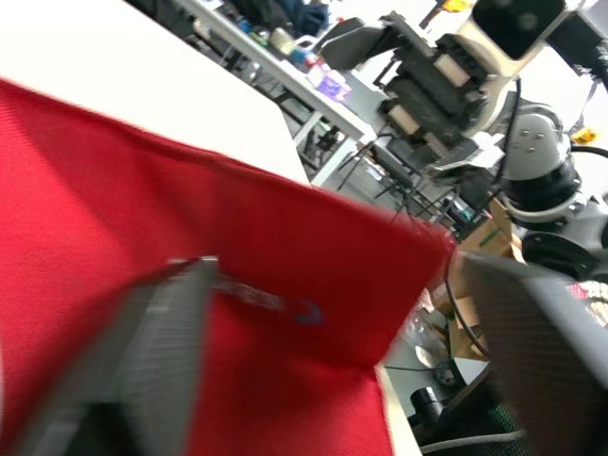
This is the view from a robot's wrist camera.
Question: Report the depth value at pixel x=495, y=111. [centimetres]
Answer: I'd estimate 22.2 cm.

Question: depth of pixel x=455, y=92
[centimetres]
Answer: 22.3 cm or so.

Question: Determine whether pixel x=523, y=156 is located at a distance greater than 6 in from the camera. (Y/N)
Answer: Y

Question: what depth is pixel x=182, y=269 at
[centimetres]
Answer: Looks like 8.7 cm.

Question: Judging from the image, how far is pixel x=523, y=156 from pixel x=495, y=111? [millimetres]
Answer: My estimate is 124 mm.

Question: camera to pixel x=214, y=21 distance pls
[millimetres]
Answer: Roughly 1053 mm from the viewpoint.

